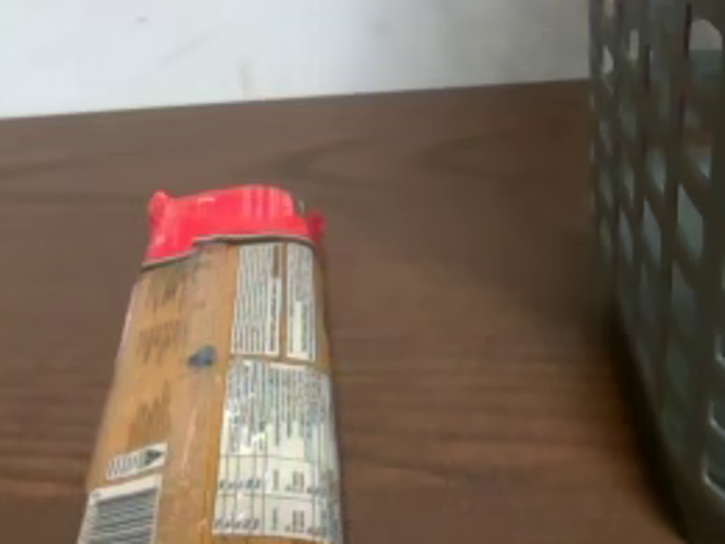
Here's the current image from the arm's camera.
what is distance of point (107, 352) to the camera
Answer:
39.6 cm
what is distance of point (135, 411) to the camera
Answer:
32.4 cm
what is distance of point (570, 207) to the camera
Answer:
49.1 cm
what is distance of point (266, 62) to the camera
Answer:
61.2 cm
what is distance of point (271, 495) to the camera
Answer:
28.3 cm
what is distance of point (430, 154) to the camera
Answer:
54.7 cm
